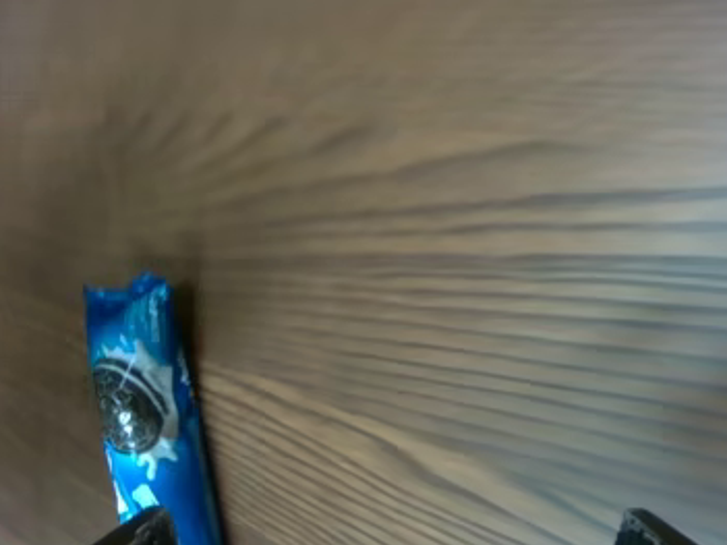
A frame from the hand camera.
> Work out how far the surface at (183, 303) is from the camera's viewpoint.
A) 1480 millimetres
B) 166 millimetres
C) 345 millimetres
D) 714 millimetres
C) 345 millimetres
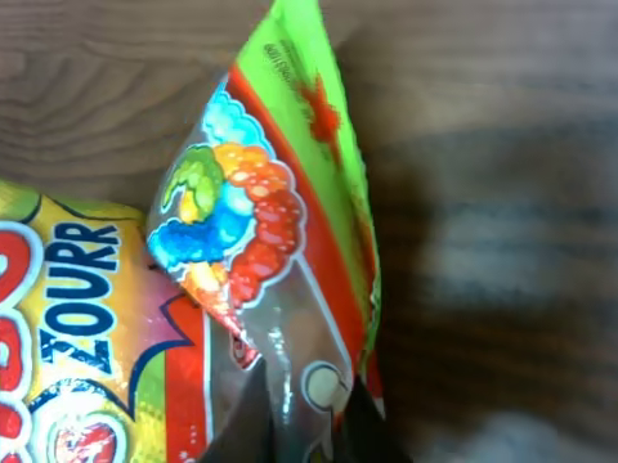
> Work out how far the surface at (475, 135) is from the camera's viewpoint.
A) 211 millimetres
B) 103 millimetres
B) 103 millimetres
